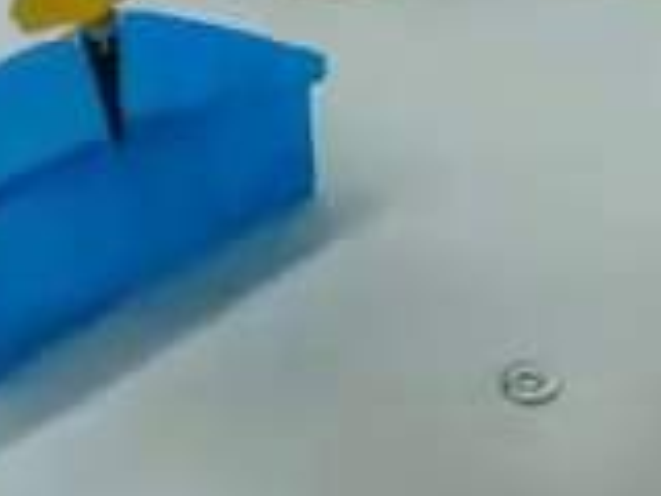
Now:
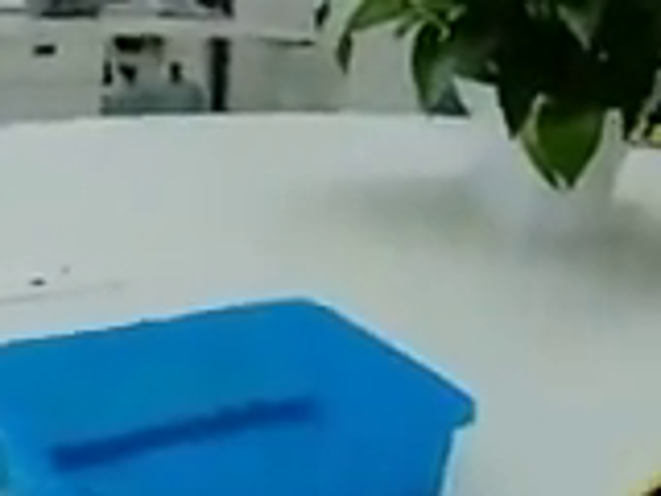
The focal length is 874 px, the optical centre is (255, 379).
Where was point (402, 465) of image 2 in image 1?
[261, 140]
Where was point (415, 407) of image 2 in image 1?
[263, 80]
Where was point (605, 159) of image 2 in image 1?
out of view
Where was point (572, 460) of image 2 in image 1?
[455, 110]
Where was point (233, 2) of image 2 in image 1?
out of view
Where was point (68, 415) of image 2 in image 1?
out of view
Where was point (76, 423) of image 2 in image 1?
out of view
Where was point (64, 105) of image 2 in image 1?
out of view
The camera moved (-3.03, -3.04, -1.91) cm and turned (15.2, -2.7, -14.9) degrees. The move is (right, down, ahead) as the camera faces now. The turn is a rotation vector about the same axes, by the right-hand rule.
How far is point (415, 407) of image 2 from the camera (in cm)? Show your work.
Same point in image 1: (263, 80)
Lens distortion: too large to triangulate
Depth by eye ≈ 35.3 cm
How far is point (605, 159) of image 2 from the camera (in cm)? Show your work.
Same point in image 1: out of view, so can't triangulate
Depth by eye ≈ 68.9 cm
